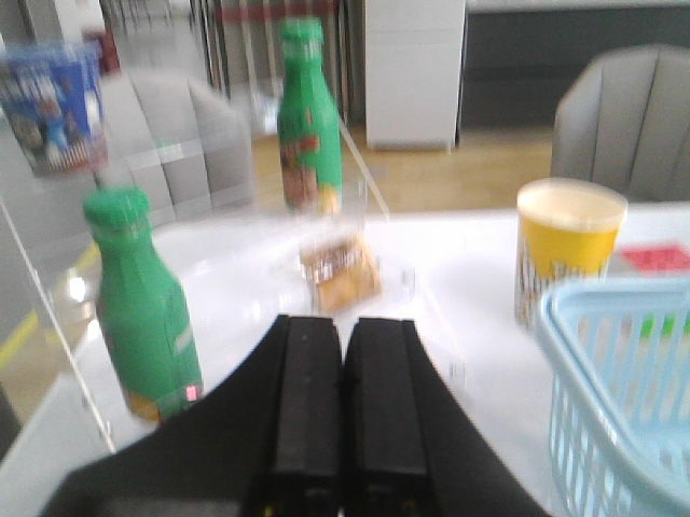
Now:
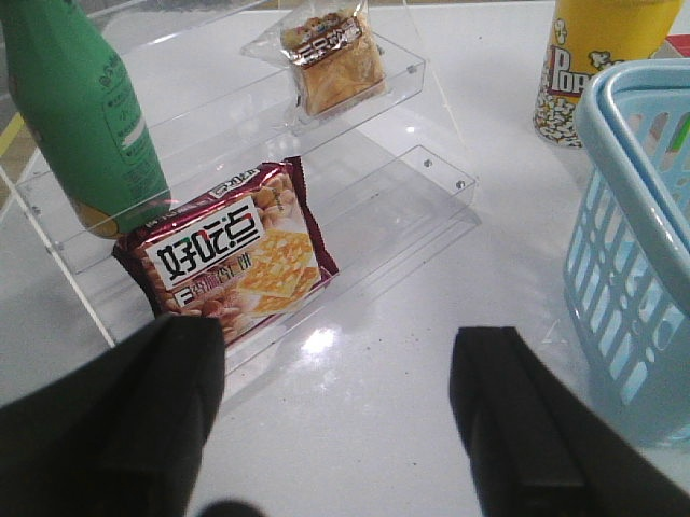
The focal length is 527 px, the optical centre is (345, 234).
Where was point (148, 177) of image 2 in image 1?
[188, 369]
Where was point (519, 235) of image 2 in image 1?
[507, 419]
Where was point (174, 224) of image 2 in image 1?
hidden
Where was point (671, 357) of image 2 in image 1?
out of view
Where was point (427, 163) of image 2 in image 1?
hidden
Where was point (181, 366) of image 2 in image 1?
on the gripper
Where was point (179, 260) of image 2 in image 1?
hidden
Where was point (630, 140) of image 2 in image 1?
[572, 345]
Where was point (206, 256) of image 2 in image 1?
hidden
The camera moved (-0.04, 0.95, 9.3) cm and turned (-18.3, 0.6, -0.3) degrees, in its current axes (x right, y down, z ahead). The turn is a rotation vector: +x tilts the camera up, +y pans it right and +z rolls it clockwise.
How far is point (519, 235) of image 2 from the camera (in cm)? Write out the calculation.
Same point in image 1: (507, 419)
Lens distortion: small
Without the rotation = (507, 419) rotated by (18.3, -0.6, 0.3) degrees = (492, 244)
Parallax in x = 492 - 519 = -27 px
Pixels from centre = 492 - 345 = 147 px
Depth = (focal length * move right - pixels from centre * move ahead) / parallax = (527 * (-0.04) - 147 * 9.3) / (-27) = (-21.08 - 1367.1) / (-27) = -1388.18 / (-27) = 51.4 cm
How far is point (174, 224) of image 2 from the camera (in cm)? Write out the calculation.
Same point in image 1: hidden, so can't triangulate
Depth by eye: about 35.3 cm
